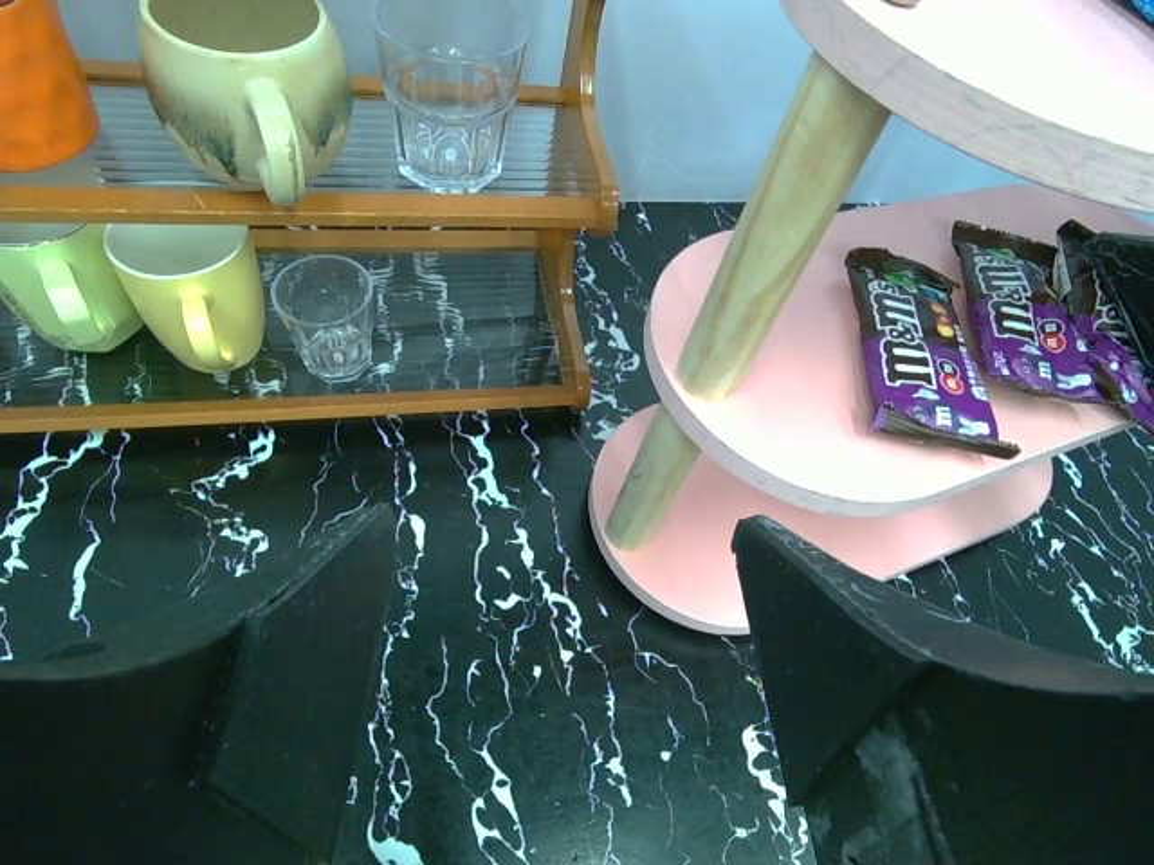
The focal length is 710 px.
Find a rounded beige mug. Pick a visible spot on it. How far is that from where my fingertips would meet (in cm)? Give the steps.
Where the fingertips would meet: at (570, 530), depth ≈ 14.9 cm
Rounded beige mug: at (246, 76), depth ≈ 33.0 cm
Ahead = object depth − fingertip depth = 33.0 − 14.9 = 18.1 cm
Right of the fingertips ≈ -15.6 cm
Down from the fingertips ≈ -19.2 cm
Straight-line distance = √(ahead² + right² + down²) = √(18.1² + (-15.6)² + (-19.2)²) = 30.7 cm
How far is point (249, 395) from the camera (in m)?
0.500
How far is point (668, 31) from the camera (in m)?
0.563
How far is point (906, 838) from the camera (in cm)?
8.2
